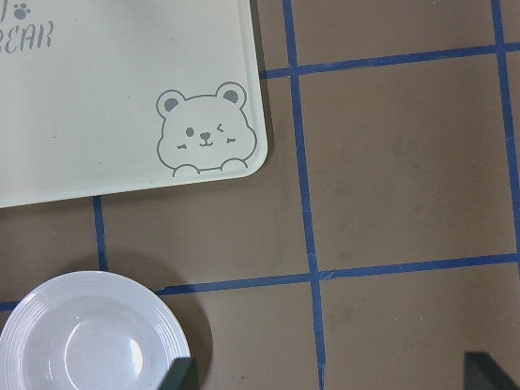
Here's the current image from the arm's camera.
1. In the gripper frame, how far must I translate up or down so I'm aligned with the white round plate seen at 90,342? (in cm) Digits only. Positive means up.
-14
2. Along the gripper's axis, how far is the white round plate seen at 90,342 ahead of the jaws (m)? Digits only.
0.33
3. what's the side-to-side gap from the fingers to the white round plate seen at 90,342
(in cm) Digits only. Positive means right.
-25
